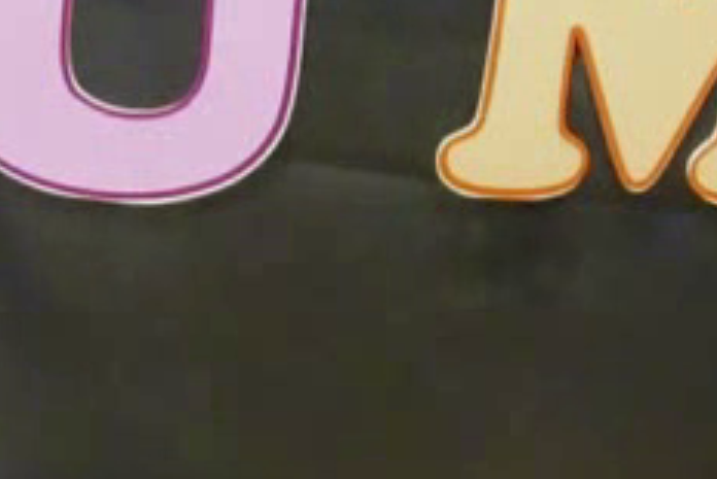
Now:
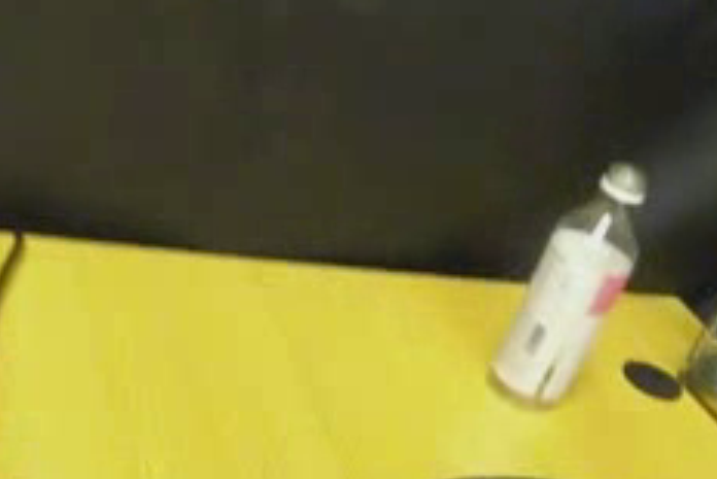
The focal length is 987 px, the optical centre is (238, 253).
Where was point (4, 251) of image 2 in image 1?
out of view
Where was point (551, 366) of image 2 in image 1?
out of view
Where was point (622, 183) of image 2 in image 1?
out of view
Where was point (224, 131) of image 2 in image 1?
[483, 436]
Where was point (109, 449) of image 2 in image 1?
out of view
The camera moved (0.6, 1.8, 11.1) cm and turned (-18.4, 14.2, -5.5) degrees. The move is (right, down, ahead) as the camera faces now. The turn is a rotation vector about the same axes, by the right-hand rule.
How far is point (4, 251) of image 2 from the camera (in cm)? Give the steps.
In image 1: out of view, so can't triangulate
Depth ≈ 67.9 cm
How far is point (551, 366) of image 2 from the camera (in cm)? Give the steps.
In image 1: out of view, so can't triangulate
Depth ≈ 63.9 cm
